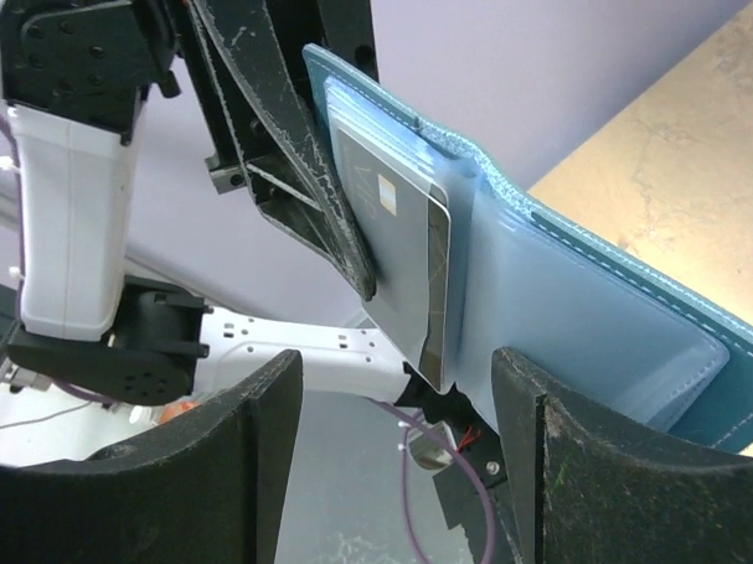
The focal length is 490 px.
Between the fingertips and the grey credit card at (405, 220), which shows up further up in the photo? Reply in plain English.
In the photo, the grey credit card at (405, 220) appears further up.
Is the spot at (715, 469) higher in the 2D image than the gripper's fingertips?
No.
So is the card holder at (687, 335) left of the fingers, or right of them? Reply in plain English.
With the gripper as reference, the card holder at (687, 335) sits to the right.
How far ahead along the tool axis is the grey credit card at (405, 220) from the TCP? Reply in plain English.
Looking down the gripper's axis, the fingertips are behind the grey credit card at (405, 220) by 0.023 m.
